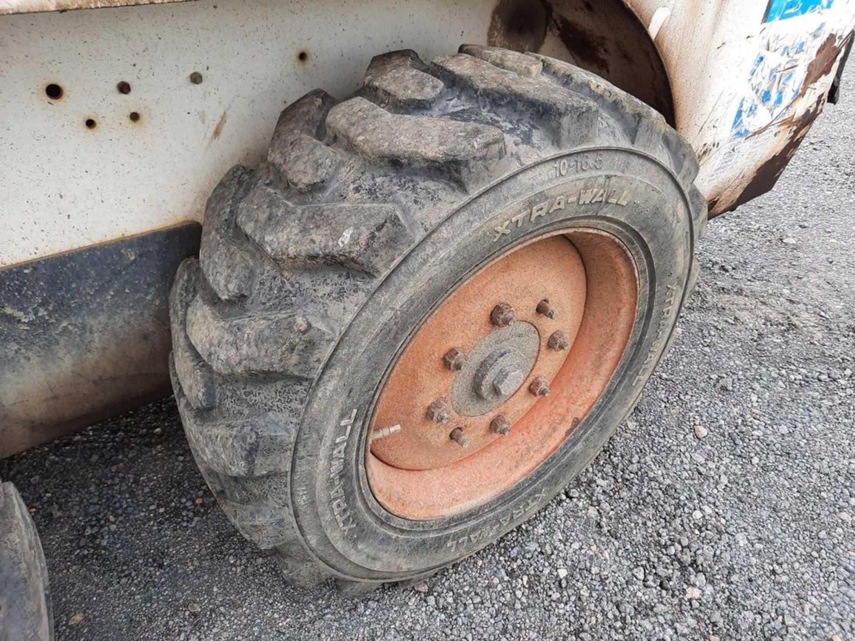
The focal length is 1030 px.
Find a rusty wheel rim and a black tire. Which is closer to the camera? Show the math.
Rusty wheel rim: at (502, 375), depth ≈ 140.7 cm
Black tire: at (380, 277), depth ≈ 112.3 cm
Compare the depths: 112.3 < 140.7
Answer: black tire
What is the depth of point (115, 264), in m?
1.289
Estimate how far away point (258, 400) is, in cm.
116.5
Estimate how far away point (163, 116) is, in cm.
122.1
